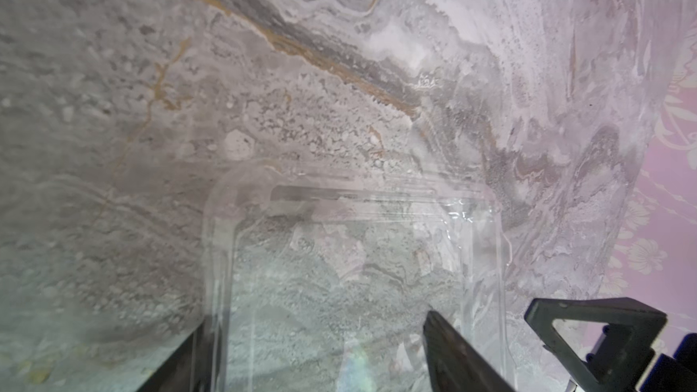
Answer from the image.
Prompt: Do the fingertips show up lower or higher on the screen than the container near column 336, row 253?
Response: Lower.

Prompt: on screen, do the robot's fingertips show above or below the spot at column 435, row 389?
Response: Above.

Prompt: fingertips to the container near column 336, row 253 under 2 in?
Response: Yes.

